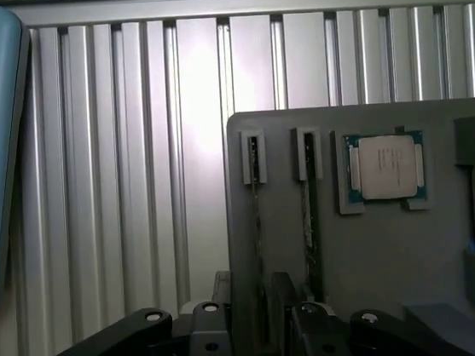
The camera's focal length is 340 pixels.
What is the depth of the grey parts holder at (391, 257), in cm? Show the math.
True size ≈ 17.2 cm
Opposite edges: (229, 232), (470, 219)
Apparent size = sqrt((470 - 229)^2 + (232 - 219)^2) = 241 px
Distance from the camera = focal length * true size / apparent size = 340 * 17.2 / 241 = 24.3 cm
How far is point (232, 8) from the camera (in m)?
0.249
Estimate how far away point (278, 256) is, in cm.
23.7
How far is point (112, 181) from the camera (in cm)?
24.7
